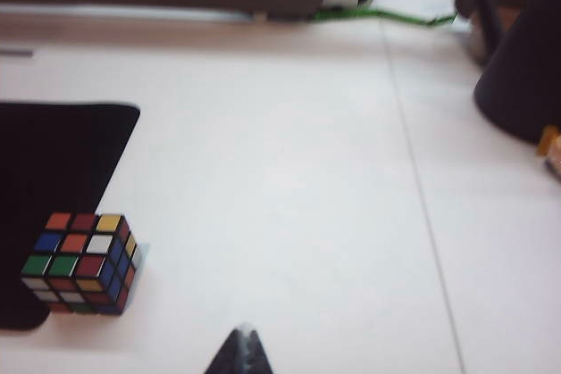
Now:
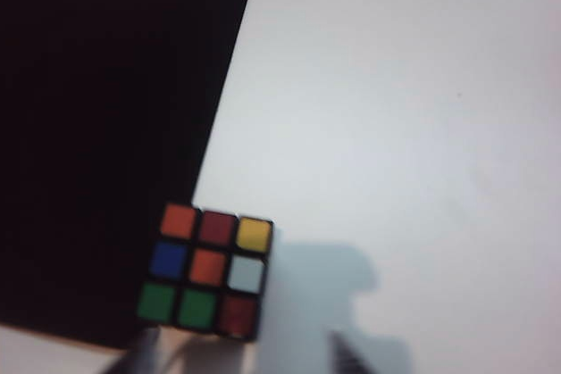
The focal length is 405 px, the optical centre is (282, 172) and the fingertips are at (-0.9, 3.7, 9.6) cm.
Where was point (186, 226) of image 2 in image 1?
[63, 222]
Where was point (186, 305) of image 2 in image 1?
[55, 264]
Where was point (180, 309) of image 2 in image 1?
[51, 266]
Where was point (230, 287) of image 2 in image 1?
[87, 252]
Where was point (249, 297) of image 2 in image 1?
[99, 256]
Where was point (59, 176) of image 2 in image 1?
out of view
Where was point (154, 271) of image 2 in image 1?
[38, 248]
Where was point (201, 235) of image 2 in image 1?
[73, 226]
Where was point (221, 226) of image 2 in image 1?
[87, 220]
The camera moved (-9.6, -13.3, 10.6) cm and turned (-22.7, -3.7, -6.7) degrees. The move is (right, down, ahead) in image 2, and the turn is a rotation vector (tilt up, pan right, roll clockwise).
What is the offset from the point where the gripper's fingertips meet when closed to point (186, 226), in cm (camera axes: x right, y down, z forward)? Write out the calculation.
Match in image 1: (63, 222)
Lens distortion: small
Corrected for the turn = (63, 222) rotated by (22.7, 3.7, 6.7) degrees = (93, 34)
Parallax in y = 34 - 226 = -192 px
Pixels from centre = 34 - 172 = -138 px
Depth = (focal length * move down - pixels from centre * move ahead) / parallax = (405 * (-13.3) - (-138) * 10.6) / (-192) = (-5386.5 - (-1462.8)) / (-192) = -3923.7 / (-192) = 20.4 cm
Right of the camera = (x - centre x) * depth / focal length = (186 - 282) * 20.4 / 405 = -4.8 cm
Down from the camera = (y - centre y) * depth / focal length = (226 - 172) * 20.4 / 405 = 2.7 cm
From the fingertips = (right, down, depth) - fingertips = (-4.8, 2.7, 20.4) - (-0.9, 3.7, 9.6) = (-3.9, -1.0, 10.8) cm
If I closed now, would that point be between the fingertips? no
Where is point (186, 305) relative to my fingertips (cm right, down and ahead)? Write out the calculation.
Match in image 1: (55, 264)
Lens distortion: small
Corrected for the turn = (55, 264) rotated by (22.7, 3.7, 6.7) degrees = (88, 76)
Parallax in y = 76 - 305 = -229 px
Pixels from centre = 76 - 172 = -96 px
Depth = (focal length * move down - pixels from centre * move ahead) / parallax = (405 * (-13.3) - (-96) * 10.6) / (-229) = (-5386.5 - (-1017.6)) / (-229) = -4368.9 / (-229) = 19.1 cm
Right of the camera = (x - centre x) * depth / focal length = (186 - 282) * 19.1 / 405 = -4.5 cm
Down from the camera = (y - centre y) * depth / focal length = (305 - 172) * 19.1 / 405 = 6.3 cm
From the fingertips = (right, down, depth) - fingertips = (-4.5, 6.3, 19.1) - (-0.9, 3.7, 9.6) = (-3.6, 2.6, 9.5) cm
If I closed now, would that point be between the fingertips? no
